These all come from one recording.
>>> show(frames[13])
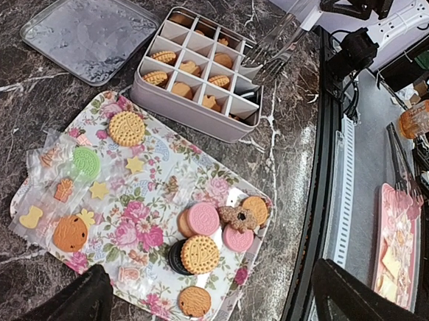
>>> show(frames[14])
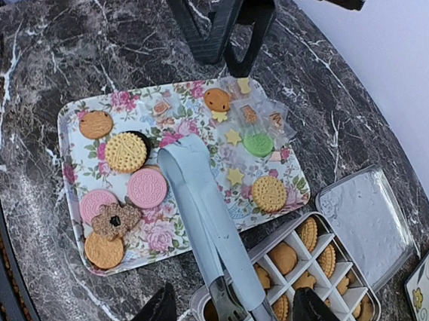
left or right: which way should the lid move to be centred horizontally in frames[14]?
left

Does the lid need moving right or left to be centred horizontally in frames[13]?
right

